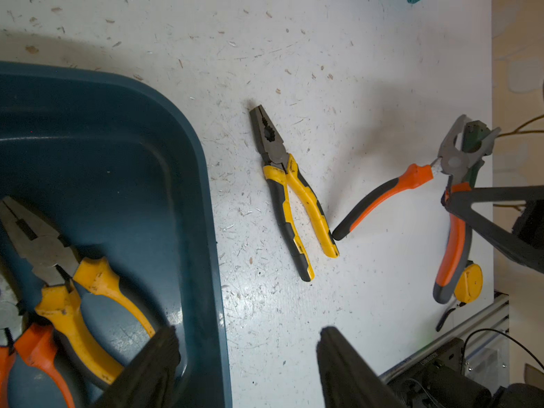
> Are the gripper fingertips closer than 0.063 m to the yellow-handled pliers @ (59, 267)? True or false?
false
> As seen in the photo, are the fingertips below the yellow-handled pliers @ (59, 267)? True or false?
true
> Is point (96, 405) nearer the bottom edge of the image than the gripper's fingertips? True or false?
true
